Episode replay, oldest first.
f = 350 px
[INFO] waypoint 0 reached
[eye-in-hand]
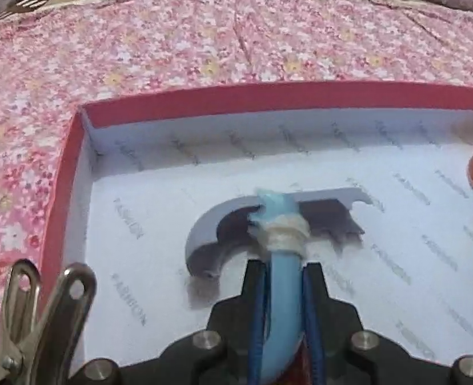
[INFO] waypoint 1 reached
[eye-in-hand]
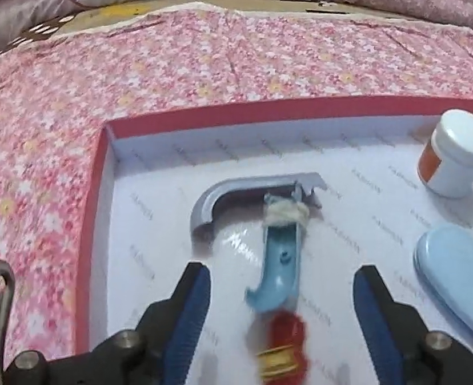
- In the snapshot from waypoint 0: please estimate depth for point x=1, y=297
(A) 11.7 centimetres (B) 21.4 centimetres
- A
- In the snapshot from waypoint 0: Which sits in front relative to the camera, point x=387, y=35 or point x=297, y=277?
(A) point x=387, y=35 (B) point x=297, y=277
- B
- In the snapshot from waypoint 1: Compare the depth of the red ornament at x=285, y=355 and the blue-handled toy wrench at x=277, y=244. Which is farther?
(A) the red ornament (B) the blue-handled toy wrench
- B
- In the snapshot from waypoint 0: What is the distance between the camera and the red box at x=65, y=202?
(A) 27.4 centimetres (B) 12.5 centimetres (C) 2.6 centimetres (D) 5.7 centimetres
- B
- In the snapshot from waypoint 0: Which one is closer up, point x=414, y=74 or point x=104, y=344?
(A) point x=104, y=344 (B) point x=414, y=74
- A
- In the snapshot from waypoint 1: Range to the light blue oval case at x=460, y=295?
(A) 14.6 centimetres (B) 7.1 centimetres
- A
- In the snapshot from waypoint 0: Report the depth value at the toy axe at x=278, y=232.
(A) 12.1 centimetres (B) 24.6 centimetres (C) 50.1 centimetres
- A
